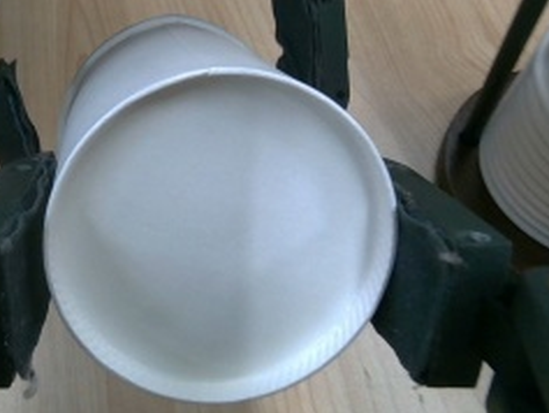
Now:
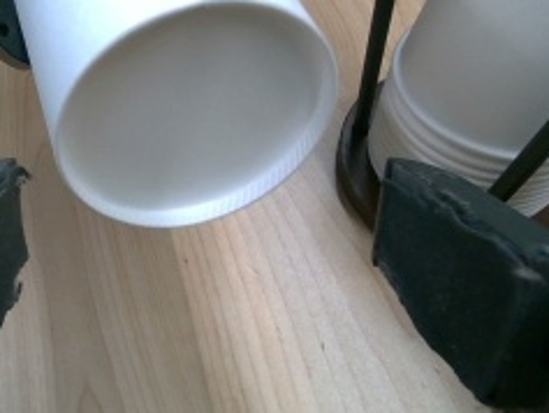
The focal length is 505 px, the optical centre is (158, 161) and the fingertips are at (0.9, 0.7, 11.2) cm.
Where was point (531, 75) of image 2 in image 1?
out of view
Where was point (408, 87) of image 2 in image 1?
out of view
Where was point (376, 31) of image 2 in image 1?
[518, 21]
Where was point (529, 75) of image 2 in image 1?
out of view
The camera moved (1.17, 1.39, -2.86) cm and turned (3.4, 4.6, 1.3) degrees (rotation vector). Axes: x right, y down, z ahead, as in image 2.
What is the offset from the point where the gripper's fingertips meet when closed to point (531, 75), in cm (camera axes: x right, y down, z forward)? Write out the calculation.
In image 1: out of view, so can't triangulate
Depth ≈ 14.1 cm
Right of the camera = (x − centre x) × depth ÷ focal length = (531 − 158) × 14.1 ÷ 505 = 10.4 cm
Down from the camera = (y − centre y) × depth ÷ focal length = (75 − 161) × 14.1 ÷ 505 = -2.4 cm
Offset = (right, down, depth) − fingertips = (10.4, -2.4, 14.1) − (0.9, 0.7, 11.2) = (9.5, -3.1, 2.9) cm
Between the fingers? no
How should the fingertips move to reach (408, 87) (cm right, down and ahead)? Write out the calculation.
In image 1: out of view, so can't triangulate
Depth ≈ 18.1 cm
Right of the camera = (x − centre x) × depth ÷ focal length = (408 − 158) × 18.1 ÷ 505 = 9.0 cm
Down from the camera = (y − centre y) × depth ÷ focal length = (87 − 161) × 18.1 ÷ 505 = -2.7 cm
Offset = (right, down, depth) − fingertips = (9.0, -2.7, 18.1) − (0.9, 0.7, 11.2) = (8.1, -3.4, 6.9) cm
Between the fingers? no
